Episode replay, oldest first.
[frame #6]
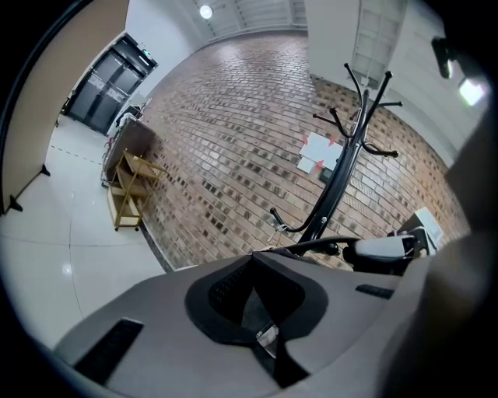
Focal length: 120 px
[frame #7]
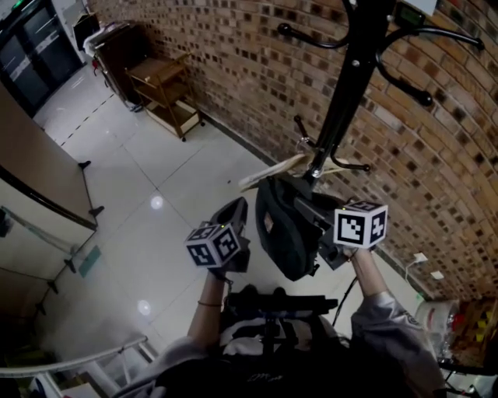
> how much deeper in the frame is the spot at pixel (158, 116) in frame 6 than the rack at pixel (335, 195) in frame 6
The spot at pixel (158, 116) in frame 6 is more remote from the camera than the rack at pixel (335, 195) in frame 6 by 124.0 cm.
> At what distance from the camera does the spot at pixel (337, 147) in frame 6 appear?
Looking through the camera, the spot at pixel (337, 147) in frame 6 is about 63.1 cm away.
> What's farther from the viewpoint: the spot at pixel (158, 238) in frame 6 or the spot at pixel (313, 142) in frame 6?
Of the spot at pixel (158, 238) in frame 6 and the spot at pixel (313, 142) in frame 6, the more distant from the viewpoint is the spot at pixel (158, 238) in frame 6.
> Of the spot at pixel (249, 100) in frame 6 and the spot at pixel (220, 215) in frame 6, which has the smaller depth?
Measured from the camera, the closer of the spot at pixel (249, 100) in frame 6 and the spot at pixel (220, 215) in frame 6 is the spot at pixel (220, 215) in frame 6.
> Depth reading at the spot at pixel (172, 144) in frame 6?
The spot at pixel (172, 144) in frame 6 sits 113.7 cm from the camera.
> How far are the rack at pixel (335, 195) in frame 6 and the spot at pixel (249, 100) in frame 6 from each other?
Between the rack at pixel (335, 195) in frame 6 and the spot at pixel (249, 100) in frame 6, the distance is 115.4 cm.
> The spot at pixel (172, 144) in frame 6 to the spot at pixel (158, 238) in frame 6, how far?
The distance of the spot at pixel (172, 144) in frame 6 from the spot at pixel (158, 238) in frame 6 is about 103.6 cm.
